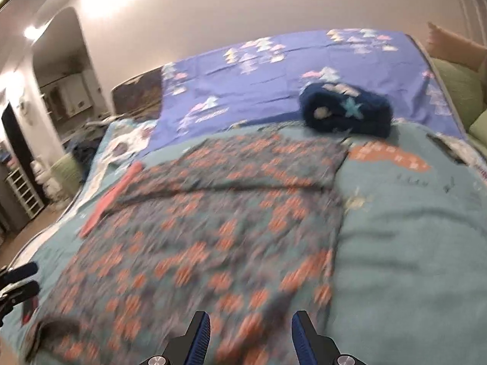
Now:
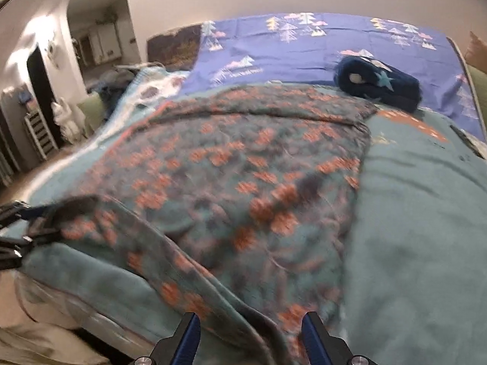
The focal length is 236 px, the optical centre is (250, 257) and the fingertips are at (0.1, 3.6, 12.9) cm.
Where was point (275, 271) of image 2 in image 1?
out of view
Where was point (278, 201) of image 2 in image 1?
[244, 337]
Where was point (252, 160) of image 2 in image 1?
[213, 279]
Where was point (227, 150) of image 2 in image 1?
[188, 261]
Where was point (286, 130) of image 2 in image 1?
[249, 220]
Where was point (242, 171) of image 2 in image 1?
[205, 296]
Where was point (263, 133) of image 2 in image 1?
[224, 230]
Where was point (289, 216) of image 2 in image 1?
[257, 354]
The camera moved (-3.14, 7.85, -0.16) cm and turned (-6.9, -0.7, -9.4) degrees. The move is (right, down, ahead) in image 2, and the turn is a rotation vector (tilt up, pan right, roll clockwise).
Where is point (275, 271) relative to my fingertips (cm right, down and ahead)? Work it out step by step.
Match in image 1: out of view, so can't triangulate
Depth ≈ 14.6 cm
Right of the camera = (x − centre x) × depth ÷ focal length = (275 − 250) × 14.6 ÷ 236 = 1.5 cm
Down from the camera = (y − centre y) × depth ÷ focal length = (271 − 257) × 14.6 ÷ 236 = 0.9 cm
From the fingertips = (right, down, depth) − fingertips = (1.5, 0.9, 14.6) − (0.1, 3.6, 12.9) = (1.4, -2.7, 1.7) cm
Would the fingertips close on that exact spot? no
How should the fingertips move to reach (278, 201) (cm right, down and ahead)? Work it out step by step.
Match in image 1: (244, 337)
Lens distortion: small
Corrected for the turn = (244, 337) rotated by (6.9, 0.7, 9.4) degrees = (237, 305)
Disparity in y = 305 − 201 = 104 px
Pixels from centre = 305 − 257 = 48 px
Depth = (focal length × move down − pixels from centre × move ahead) ÷ disparity = (236 × 7.85 − 48 × (-0.16)) ÷ 104 = (1852.6 − (-7.68)) ÷ 104 = 1860.28 ÷ 104 = 17.9 cm
Right of the camera = (x − centre x) × depth ÷ focal length = (278 − 250) × 17.9 ÷ 236 = 2.1 cm
Down from the camera = (y − centre y) × depth ÷ focal length = (201 − 257) × 17.9 ÷ 236 = -4.2 cm
From the fingertips = (right, down, depth) − fingertips = (2.1, -4.2, 17.9) − (0.1, 3.6, 12.9) = (2.0, -7.8, 5.0) cm
Would the fingertips close on that exact spot? no
